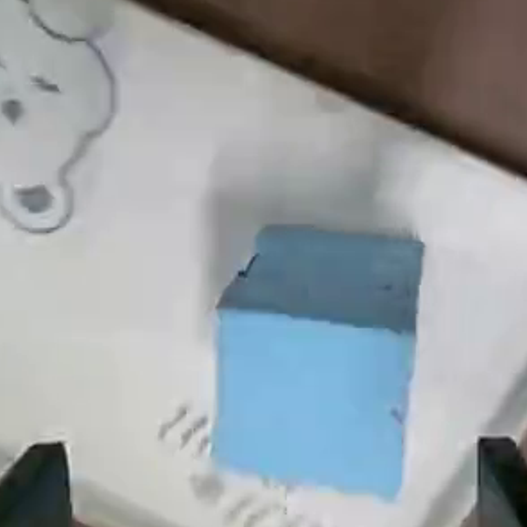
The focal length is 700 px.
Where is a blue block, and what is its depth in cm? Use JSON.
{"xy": [311, 391], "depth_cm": 21.0}
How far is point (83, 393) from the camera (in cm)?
31.1
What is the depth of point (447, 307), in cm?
26.4
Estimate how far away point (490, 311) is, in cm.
26.2
